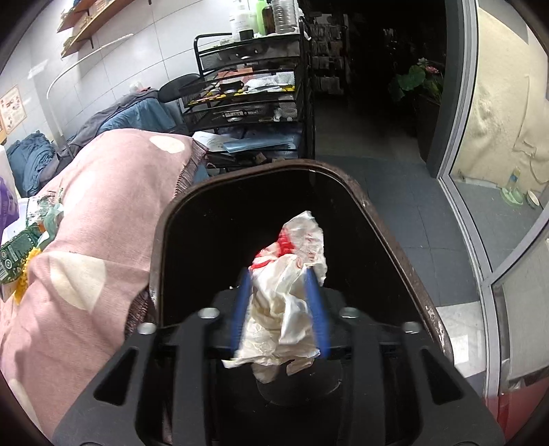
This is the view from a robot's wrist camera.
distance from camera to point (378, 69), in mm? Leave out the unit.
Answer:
2278
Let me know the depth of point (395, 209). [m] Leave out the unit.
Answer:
1.014
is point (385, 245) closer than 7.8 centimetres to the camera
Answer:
no
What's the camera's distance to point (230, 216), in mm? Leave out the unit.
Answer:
264
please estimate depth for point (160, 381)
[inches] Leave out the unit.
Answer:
2.0
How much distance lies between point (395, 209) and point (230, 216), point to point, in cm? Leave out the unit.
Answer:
102.1
